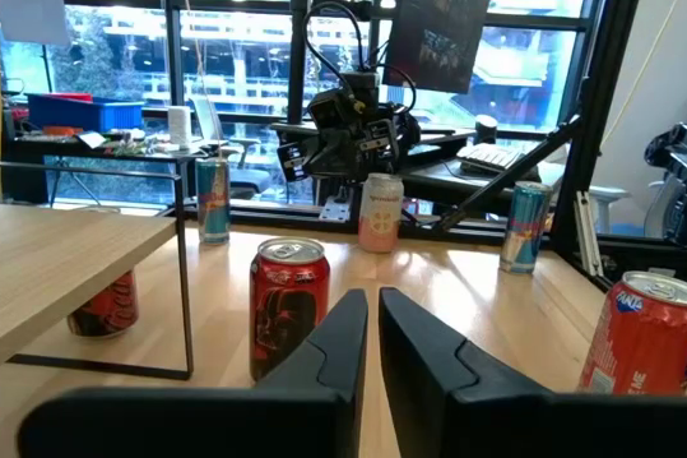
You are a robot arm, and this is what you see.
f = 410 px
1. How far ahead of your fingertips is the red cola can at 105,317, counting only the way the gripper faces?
About 24.9cm.
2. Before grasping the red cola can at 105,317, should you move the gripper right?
Nope.
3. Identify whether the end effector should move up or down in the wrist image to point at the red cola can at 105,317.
Nudge it down.
